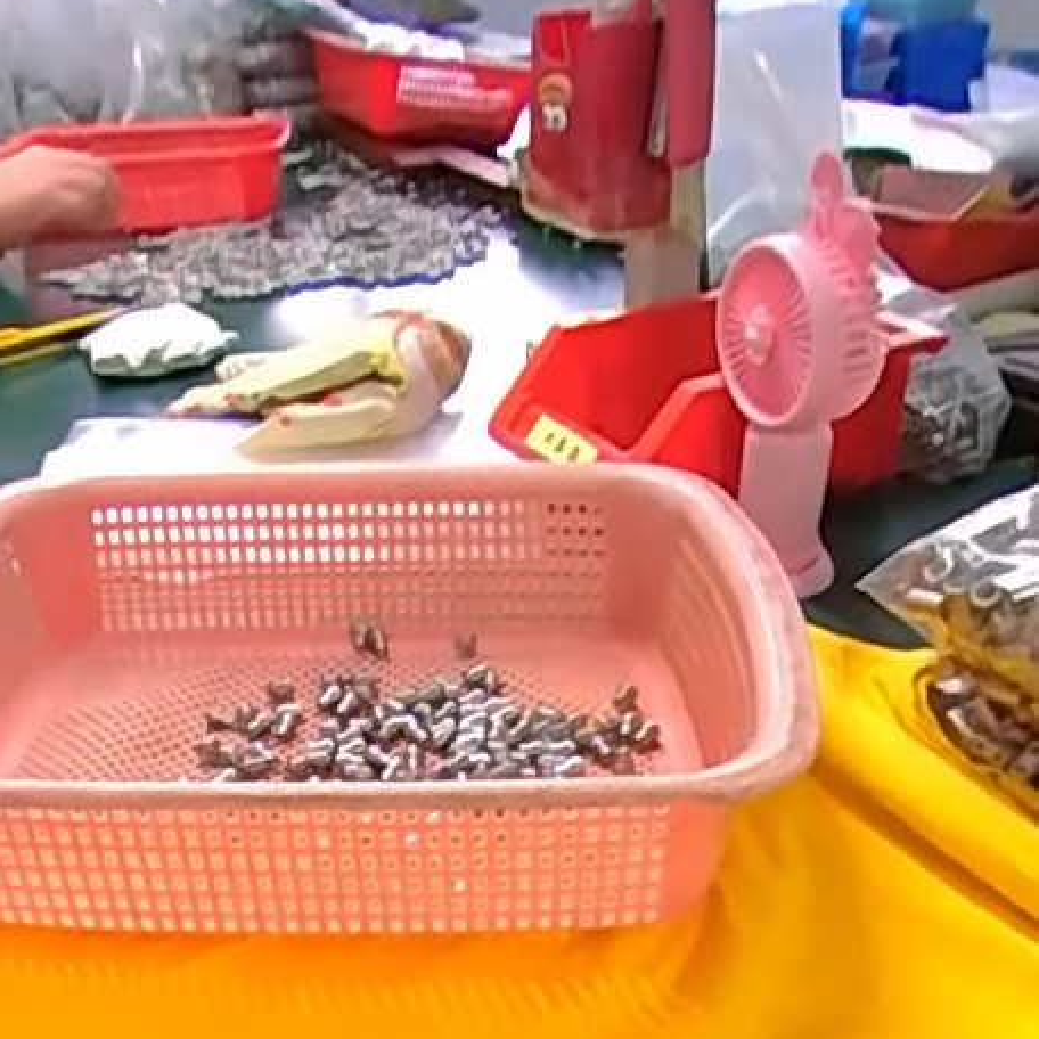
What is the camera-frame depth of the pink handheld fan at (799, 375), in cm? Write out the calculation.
Opposite edges: (819, 153), (816, 593)
Real span across the line of sight ≈ 18.2 cm
Span in pixels = √((819 − 816)² + (593 − 153)²) = 440 px
Focal length ≈ 1310 px
Distance = focal length × real span ÷ span in pixels = 1310 × 18.2 ÷ 440 = 54.2 cm
